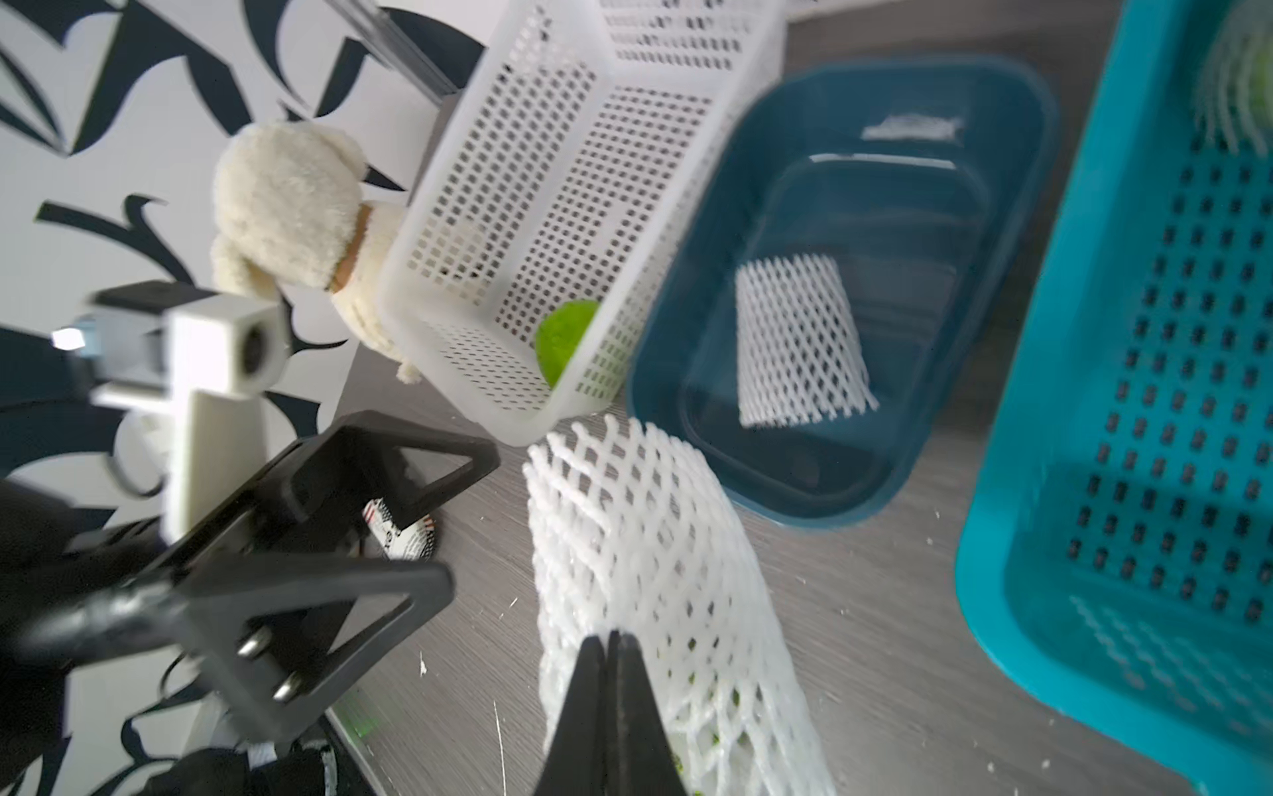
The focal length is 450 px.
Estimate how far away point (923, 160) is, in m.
0.278
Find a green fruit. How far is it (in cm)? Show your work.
Pixel: (559, 335)
Edges: (540, 368), (578, 300)
Size in pixels = √((578 - 540)² + (368 - 300)²) = 78 px
True size ≈ 5.6 cm
Distance from the camera = focal length · true size / size in pixels = 450 · 5.6 / 78 = 32.3 cm
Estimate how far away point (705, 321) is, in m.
0.322
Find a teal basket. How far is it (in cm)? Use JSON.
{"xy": [1116, 565], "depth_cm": 20.3}
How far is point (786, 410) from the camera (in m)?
0.271
